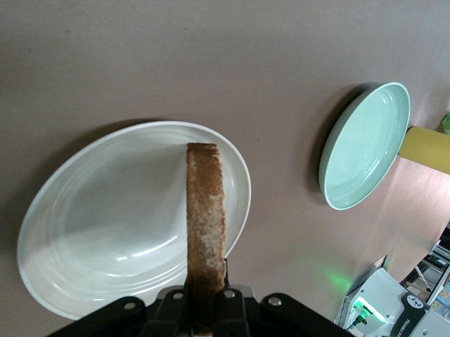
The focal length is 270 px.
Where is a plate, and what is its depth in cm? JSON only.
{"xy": [105, 225], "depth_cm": 22.7}
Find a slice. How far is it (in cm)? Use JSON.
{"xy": [205, 225], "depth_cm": 12.2}
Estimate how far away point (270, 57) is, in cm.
26.1
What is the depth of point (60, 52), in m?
0.17
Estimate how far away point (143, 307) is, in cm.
11.2
